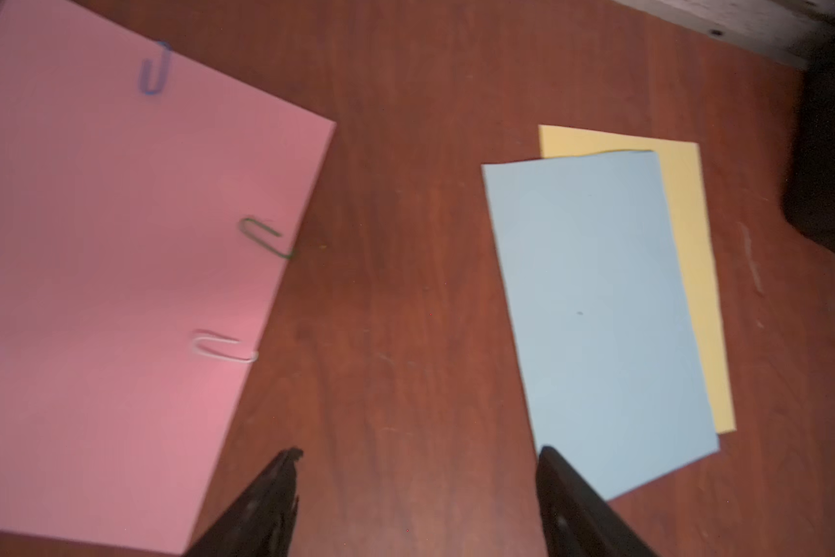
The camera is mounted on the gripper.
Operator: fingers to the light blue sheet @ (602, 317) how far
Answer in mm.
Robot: 182mm
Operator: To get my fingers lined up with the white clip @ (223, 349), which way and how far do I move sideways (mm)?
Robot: left: 99mm
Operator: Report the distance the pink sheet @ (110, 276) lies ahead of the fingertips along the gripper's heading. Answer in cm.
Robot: 7.8cm
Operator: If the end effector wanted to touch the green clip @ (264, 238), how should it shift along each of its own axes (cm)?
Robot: left: 8.3cm, then up: 2.4cm, then forward: 10.4cm
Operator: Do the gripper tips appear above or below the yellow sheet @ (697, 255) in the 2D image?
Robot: below
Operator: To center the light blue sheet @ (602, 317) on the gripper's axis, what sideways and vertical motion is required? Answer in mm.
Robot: right: 125mm, then down: 39mm
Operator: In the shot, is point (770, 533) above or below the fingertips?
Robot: below
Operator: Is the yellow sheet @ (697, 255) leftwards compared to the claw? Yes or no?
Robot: no
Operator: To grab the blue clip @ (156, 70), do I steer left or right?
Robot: left
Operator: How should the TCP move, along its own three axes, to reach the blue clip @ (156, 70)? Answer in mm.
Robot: left: 138mm, then up: 99mm, then forward: 137mm
